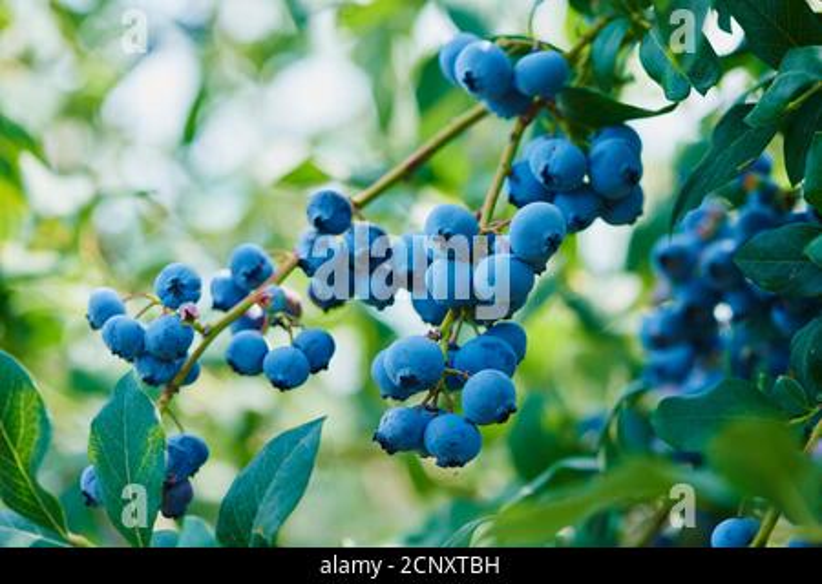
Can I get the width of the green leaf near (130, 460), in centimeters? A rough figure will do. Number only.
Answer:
2
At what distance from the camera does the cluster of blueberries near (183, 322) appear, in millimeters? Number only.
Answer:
499
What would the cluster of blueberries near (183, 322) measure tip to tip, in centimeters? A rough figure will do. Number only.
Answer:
7
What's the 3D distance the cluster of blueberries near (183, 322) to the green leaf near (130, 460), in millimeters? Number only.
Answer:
40
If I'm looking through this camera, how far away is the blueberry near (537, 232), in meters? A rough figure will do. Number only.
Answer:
0.47
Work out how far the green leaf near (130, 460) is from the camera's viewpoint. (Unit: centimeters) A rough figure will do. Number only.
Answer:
49
